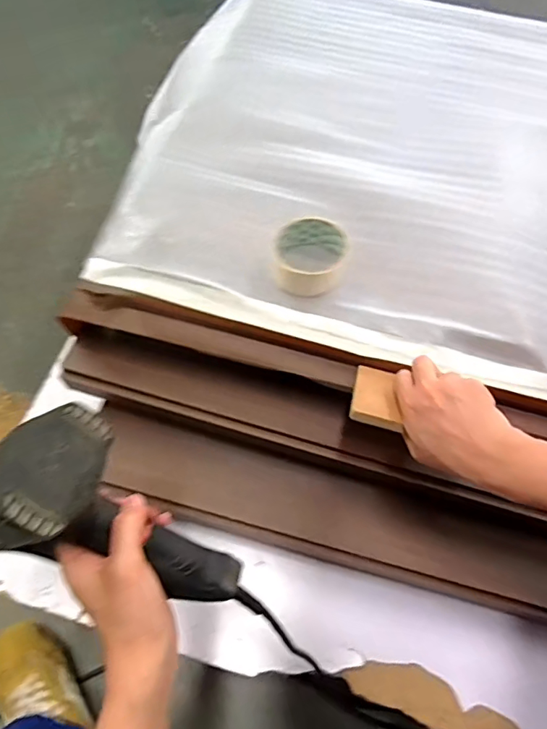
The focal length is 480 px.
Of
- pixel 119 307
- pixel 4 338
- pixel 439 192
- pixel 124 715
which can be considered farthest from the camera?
pixel 4 338

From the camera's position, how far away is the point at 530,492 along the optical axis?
364mm

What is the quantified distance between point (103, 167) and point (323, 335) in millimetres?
963

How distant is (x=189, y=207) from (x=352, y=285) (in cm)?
23.0

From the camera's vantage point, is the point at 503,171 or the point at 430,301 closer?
the point at 430,301

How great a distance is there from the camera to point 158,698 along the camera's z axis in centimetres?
30.6

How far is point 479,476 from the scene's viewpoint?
0.384m

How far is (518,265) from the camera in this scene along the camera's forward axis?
1.827ft

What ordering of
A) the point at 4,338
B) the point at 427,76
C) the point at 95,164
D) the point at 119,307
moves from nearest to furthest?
the point at 119,307 → the point at 427,76 → the point at 4,338 → the point at 95,164

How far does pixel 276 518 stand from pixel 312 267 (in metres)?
0.302

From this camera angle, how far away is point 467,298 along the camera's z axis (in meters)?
0.550

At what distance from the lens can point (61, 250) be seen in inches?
43.78

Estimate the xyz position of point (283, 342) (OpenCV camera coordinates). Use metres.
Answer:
(0.010, -0.024, 0.519)

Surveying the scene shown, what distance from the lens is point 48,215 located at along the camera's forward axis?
1.158 m

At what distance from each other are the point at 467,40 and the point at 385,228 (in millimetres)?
492

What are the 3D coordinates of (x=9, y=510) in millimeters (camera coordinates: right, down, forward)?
(-148, 82, 271)

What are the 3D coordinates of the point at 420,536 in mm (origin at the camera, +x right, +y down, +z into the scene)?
(176, 206, 577)

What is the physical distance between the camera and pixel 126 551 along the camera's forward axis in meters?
0.321

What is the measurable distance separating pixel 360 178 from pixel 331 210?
2.74 inches

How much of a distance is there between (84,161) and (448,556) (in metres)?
1.218

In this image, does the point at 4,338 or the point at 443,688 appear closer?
the point at 443,688

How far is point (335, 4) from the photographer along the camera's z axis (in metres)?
0.860

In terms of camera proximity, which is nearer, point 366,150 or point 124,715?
point 124,715
